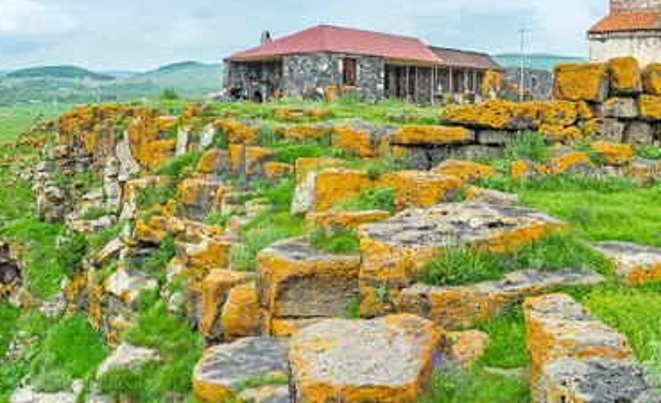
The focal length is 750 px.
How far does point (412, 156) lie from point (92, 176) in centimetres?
1771

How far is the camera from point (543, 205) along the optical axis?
1043 cm

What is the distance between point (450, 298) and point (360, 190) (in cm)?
442

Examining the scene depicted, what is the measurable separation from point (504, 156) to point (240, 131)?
649cm

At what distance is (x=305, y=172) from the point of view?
13.5 m

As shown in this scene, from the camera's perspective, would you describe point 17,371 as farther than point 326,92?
No

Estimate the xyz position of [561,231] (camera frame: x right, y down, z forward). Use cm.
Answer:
(251, 33, 832)

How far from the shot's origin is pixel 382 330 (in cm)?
638

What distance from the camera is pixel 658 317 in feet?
21.3

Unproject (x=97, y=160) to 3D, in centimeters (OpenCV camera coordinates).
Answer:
(-897, -158, 2836)

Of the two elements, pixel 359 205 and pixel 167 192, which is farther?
pixel 167 192

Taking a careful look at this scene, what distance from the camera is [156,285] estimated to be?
14.3 metres

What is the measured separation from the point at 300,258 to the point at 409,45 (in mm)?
35994

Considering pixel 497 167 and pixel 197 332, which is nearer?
pixel 197 332

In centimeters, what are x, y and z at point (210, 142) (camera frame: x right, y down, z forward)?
(-303, -149, 1867)

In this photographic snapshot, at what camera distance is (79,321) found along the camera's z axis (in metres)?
18.1

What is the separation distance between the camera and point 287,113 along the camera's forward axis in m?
20.8

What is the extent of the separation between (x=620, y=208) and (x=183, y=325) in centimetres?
645

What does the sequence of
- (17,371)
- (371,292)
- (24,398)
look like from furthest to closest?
(17,371) → (24,398) → (371,292)

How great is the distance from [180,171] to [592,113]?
9.96m

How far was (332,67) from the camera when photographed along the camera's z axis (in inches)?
1358

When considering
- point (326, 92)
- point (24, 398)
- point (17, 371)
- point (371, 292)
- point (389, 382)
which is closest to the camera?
point (389, 382)

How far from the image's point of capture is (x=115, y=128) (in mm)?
26877
